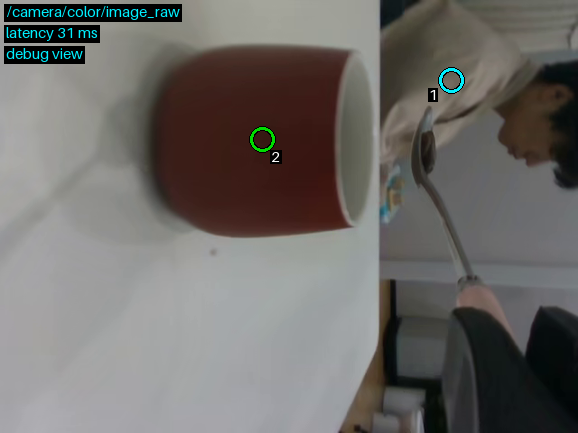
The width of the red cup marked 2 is 11.4 centimetres.
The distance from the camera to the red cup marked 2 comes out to 22.4 centimetres.
